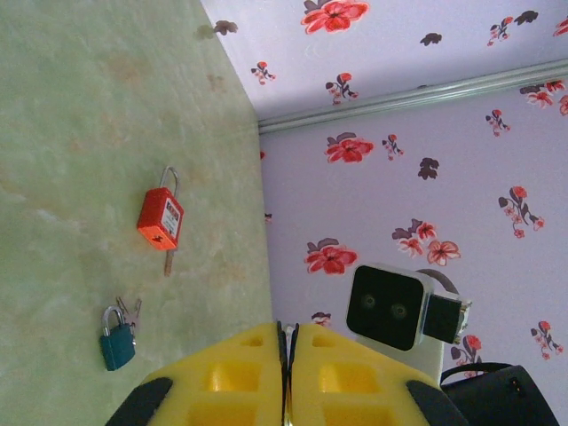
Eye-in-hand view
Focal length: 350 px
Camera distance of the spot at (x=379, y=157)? 84.1 centimeters
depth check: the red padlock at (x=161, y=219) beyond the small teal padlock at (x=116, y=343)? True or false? true
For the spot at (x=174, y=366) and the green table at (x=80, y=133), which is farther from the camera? the green table at (x=80, y=133)
